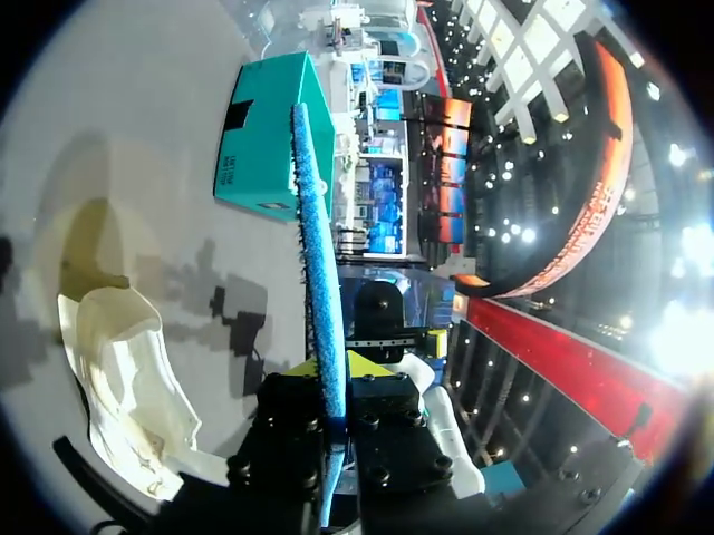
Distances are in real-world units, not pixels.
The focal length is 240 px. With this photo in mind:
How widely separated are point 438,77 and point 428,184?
376.7cm

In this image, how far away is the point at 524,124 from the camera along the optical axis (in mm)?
3334

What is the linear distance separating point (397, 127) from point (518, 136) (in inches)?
143.83

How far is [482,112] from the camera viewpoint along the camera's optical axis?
5159 millimetres

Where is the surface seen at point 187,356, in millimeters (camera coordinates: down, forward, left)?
(134, 275, 242)

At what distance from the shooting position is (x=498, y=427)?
439.3cm

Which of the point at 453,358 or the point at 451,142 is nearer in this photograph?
the point at 451,142

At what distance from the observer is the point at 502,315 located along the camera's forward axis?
4.661 m

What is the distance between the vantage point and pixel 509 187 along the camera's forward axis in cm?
495.3

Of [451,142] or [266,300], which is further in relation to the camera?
[451,142]

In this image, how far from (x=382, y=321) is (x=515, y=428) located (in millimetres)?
6686

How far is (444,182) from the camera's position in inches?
258.50

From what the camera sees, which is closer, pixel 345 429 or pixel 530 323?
pixel 345 429

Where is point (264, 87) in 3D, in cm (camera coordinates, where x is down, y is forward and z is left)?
(-31.9, 31.0, 15.0)

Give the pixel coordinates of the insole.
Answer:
[317,279]

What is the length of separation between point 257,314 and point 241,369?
0.460 feet

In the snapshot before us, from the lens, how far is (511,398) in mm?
4266

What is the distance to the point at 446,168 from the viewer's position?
21.185 ft
